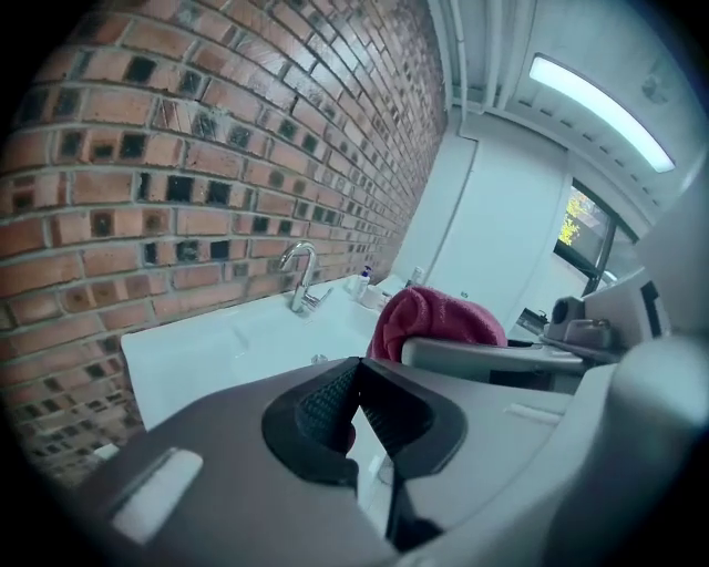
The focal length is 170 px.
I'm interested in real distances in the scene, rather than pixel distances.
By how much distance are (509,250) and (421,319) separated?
1.980m

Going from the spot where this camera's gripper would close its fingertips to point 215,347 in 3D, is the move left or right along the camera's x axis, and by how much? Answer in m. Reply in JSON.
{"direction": "left", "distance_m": 0.333}

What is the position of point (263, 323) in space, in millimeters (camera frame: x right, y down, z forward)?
(-270, 125, 437)

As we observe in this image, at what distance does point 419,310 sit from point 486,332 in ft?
0.150

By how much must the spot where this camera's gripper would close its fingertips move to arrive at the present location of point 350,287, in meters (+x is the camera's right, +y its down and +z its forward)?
(-0.043, -0.017, 0.810)

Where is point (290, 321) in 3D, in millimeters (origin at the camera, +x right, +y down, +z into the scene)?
(-213, 132, 510)

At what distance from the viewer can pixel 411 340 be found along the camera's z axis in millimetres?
96

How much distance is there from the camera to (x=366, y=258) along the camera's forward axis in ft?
3.554

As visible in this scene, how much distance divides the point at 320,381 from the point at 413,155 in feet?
4.264

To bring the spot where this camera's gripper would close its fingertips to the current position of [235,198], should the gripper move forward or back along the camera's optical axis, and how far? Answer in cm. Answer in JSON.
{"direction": "forward", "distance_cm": 17.9}

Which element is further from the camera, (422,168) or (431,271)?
(431,271)

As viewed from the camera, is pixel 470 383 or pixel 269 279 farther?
pixel 269 279

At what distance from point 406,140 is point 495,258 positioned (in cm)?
143.5

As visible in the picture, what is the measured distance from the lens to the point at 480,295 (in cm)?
153.0

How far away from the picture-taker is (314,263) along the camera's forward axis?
0.515 metres

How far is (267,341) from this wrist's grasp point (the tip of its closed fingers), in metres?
0.403

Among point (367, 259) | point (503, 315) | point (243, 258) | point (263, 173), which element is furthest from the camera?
point (503, 315)

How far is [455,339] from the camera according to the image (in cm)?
9.0

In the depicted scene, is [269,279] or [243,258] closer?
[243,258]

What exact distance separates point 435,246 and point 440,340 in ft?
5.789

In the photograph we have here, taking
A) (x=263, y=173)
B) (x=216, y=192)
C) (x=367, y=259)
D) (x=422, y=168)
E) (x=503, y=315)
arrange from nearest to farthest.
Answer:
1. (x=216, y=192)
2. (x=263, y=173)
3. (x=367, y=259)
4. (x=422, y=168)
5. (x=503, y=315)

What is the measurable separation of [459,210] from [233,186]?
183.6 centimetres

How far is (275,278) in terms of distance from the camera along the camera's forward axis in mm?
506

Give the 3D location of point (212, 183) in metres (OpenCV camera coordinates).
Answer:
(-0.277, -0.187, 0.233)

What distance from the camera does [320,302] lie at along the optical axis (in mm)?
549

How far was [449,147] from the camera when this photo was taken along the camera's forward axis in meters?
1.358

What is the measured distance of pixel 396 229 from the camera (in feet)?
4.394
